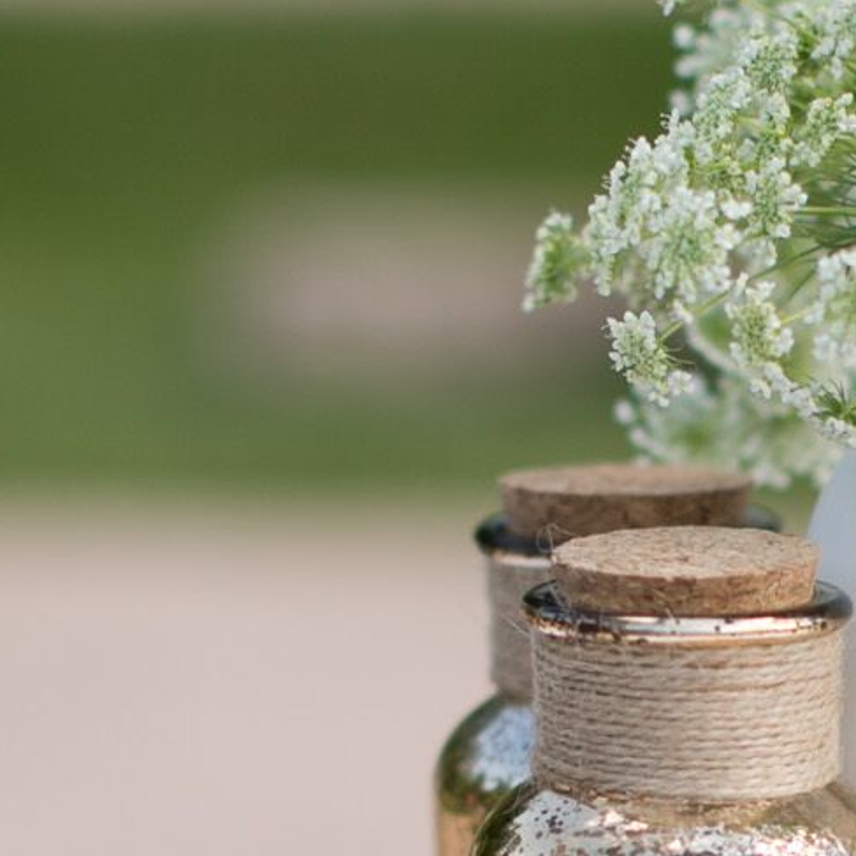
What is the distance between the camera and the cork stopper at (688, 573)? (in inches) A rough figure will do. approximately 31 in
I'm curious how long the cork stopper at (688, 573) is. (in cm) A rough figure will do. approximately 4 cm
